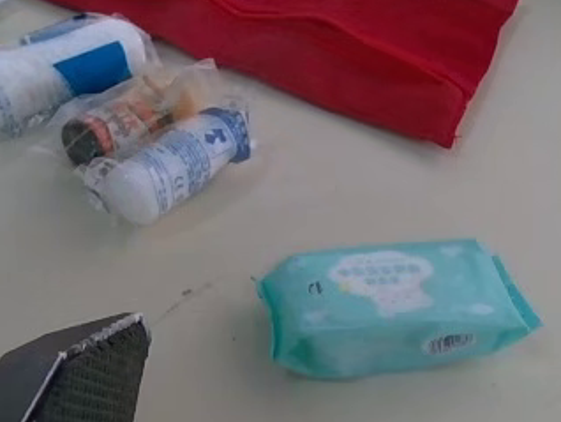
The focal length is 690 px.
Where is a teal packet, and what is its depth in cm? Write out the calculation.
Location: (410, 306)
Opposite edges: (392, 246), (407, 370)
Apparent span = sqrt((407 - 392)^2 + (370 - 246)^2) = 125 px
True span ≈ 5.1 cm
Depth = focal length * true span / apparent span = 690 * 5.1 / 125 = 28.2 cm
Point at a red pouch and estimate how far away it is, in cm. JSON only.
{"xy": [374, 32], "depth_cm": 41.1}
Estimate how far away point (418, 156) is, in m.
0.358
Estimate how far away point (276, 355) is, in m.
0.256
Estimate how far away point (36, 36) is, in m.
0.334
